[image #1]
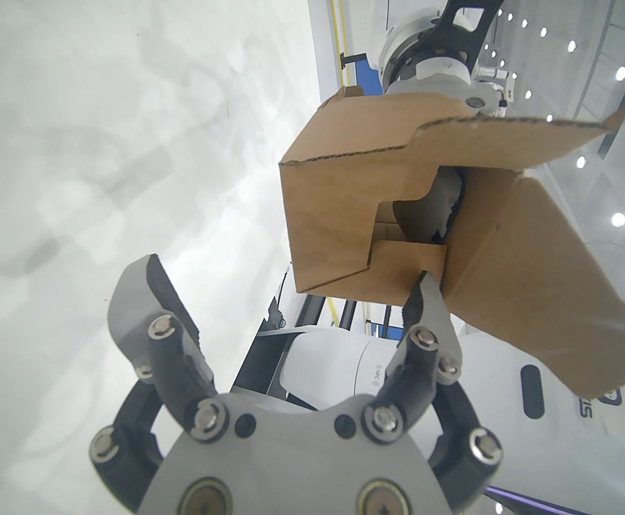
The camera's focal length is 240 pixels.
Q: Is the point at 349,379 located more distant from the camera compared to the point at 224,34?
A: yes
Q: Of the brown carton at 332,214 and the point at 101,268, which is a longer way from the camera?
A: point at 101,268
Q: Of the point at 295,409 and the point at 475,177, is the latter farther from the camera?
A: no
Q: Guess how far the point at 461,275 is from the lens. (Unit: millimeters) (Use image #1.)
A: 100
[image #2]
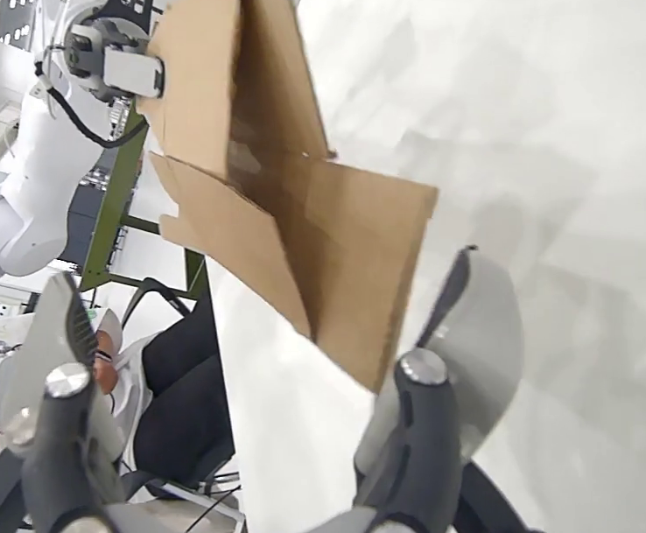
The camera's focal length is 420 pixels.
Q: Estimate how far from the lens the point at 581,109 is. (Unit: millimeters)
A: 209
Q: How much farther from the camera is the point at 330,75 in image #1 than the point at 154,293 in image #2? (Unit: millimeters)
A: 1093
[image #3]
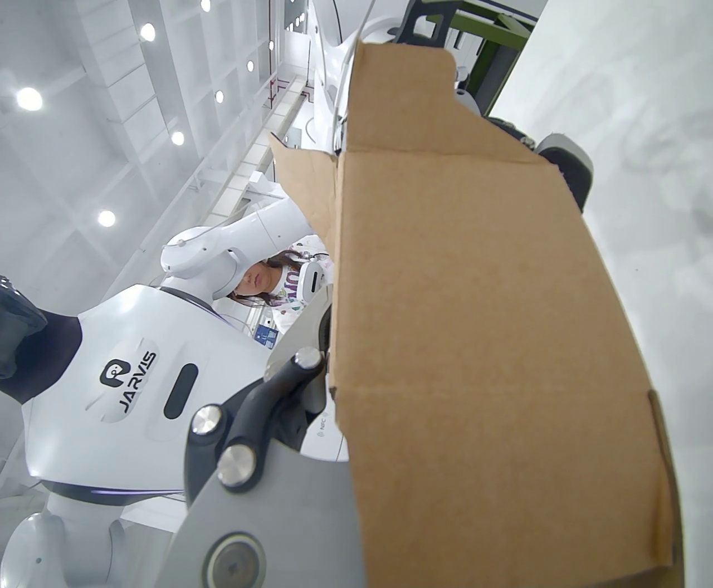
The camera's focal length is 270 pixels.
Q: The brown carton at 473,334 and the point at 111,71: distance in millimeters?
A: 5663
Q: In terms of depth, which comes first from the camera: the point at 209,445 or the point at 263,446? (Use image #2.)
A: point at 263,446
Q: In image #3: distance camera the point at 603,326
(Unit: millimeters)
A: 60
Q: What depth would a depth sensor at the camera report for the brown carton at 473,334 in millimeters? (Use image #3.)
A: 61
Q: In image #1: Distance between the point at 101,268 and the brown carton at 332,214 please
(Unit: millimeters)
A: 184
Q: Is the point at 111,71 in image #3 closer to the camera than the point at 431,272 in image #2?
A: no
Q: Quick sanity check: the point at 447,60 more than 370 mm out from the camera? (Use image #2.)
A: no
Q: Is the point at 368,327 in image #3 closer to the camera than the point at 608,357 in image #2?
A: yes
